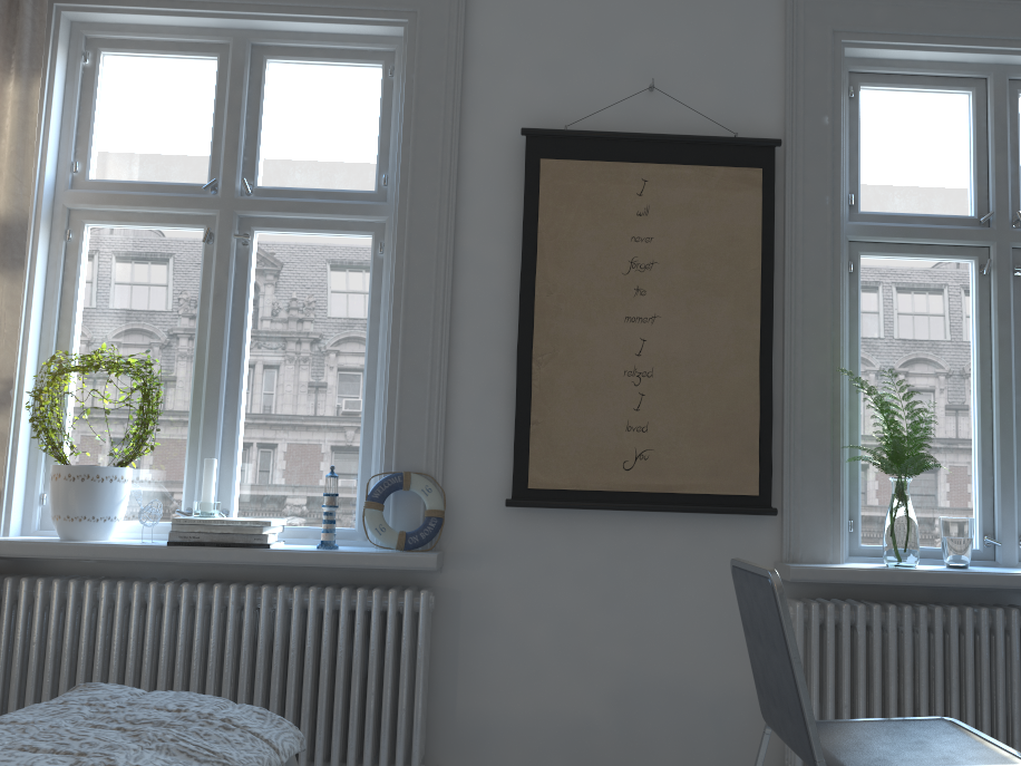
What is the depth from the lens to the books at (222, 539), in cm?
280.6
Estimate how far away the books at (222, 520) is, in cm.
280.5
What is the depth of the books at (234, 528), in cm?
280.3
